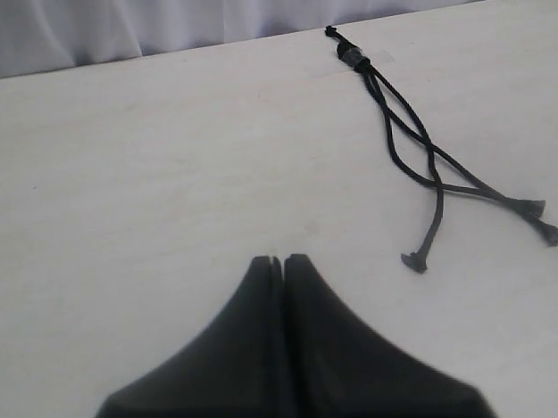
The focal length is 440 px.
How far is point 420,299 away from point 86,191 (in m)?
0.361

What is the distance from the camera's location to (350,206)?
1.558 feet

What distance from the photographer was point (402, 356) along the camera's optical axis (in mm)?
68

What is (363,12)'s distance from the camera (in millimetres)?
706

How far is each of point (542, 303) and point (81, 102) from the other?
570 millimetres

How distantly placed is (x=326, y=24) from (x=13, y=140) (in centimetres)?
48.1

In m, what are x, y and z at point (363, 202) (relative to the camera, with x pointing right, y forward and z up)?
(0.092, 0.478, 0.007)

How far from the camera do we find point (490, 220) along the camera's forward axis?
0.469 metres

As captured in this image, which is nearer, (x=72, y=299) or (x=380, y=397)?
(x=380, y=397)

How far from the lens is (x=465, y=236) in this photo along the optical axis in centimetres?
45.5

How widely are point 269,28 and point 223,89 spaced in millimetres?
153

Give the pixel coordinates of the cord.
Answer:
(430,157)

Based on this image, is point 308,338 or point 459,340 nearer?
point 308,338

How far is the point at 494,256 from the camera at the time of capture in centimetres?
44.1

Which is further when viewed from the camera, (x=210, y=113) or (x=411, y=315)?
(x=210, y=113)

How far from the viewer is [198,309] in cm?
39.8

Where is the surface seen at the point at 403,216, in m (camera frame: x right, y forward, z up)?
(0.132, 0.468, -0.007)

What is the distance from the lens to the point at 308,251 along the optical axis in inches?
17.23
